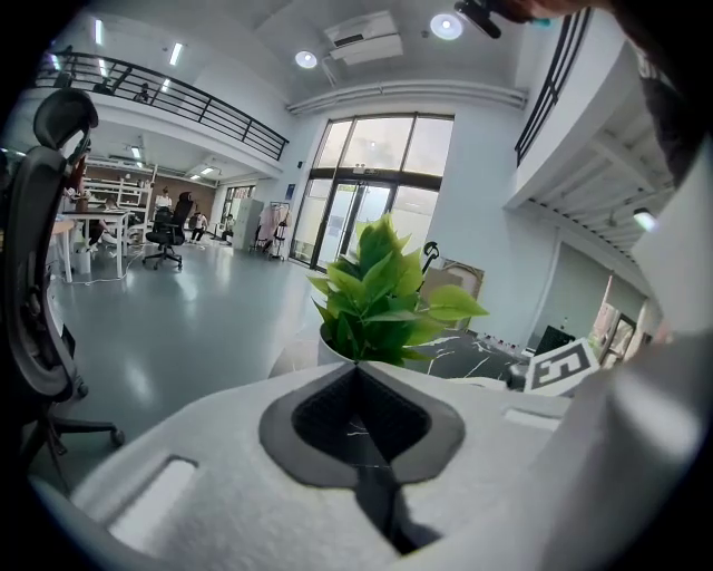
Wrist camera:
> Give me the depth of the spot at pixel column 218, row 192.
567.6cm
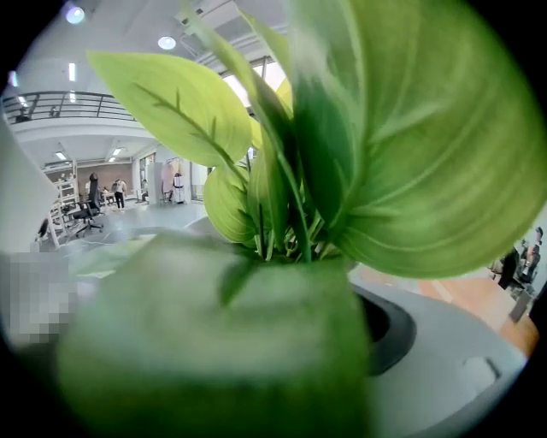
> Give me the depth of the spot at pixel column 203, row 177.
383.4cm
